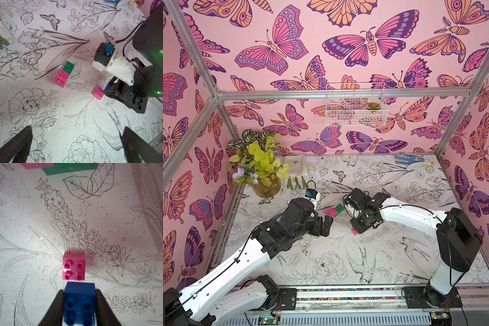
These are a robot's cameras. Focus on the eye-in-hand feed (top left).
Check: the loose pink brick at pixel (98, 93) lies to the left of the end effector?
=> No.
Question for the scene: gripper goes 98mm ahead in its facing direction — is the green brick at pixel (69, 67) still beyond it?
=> Yes.
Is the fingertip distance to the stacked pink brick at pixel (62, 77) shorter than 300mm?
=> Yes.
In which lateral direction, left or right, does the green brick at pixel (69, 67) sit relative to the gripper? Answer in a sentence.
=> Compared with the jaws, the green brick at pixel (69, 67) is off to the left.
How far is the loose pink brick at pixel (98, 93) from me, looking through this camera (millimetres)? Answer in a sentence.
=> The picture puts the loose pink brick at pixel (98, 93) at a depth of 307mm.
